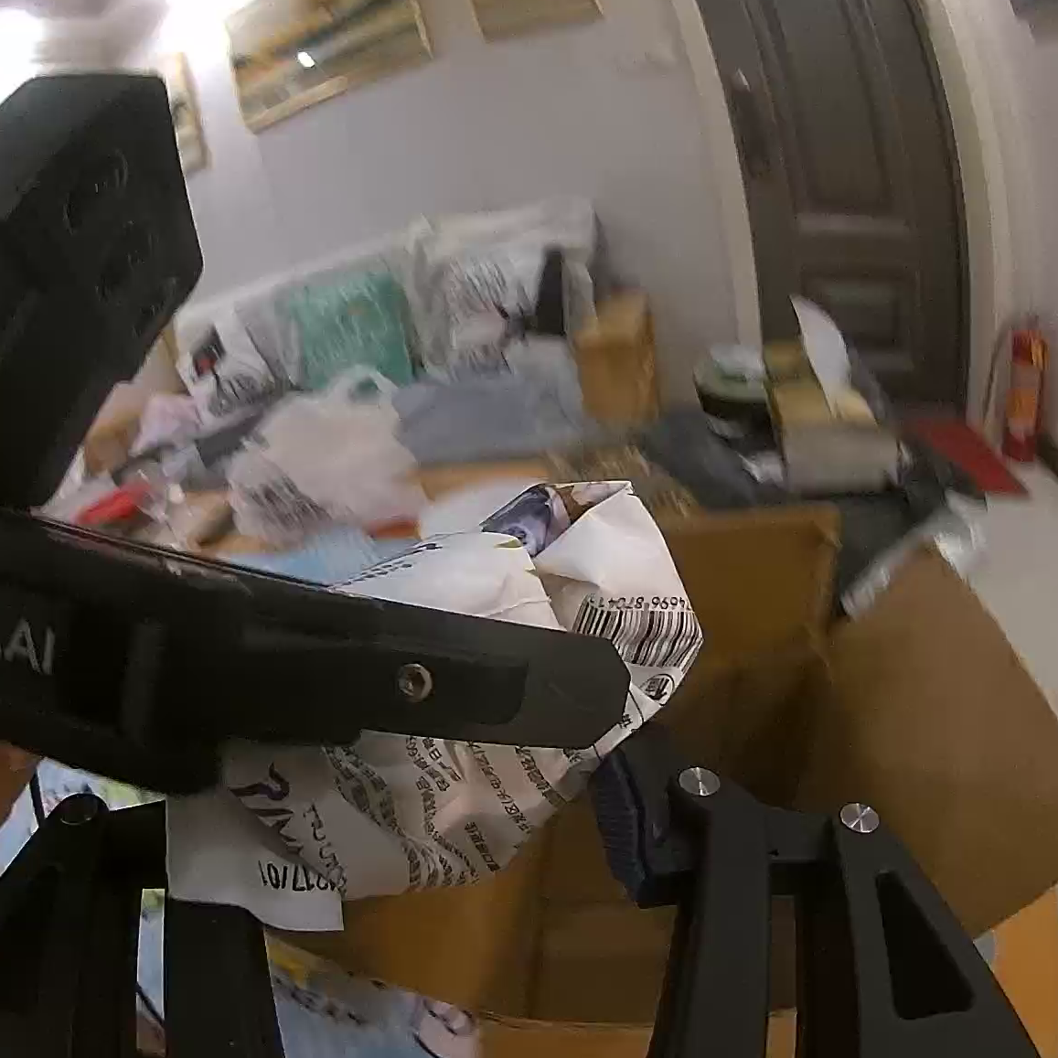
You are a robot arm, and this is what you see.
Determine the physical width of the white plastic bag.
I'd estimate 155mm.
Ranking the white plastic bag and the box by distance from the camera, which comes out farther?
The white plastic bag sits farther back.
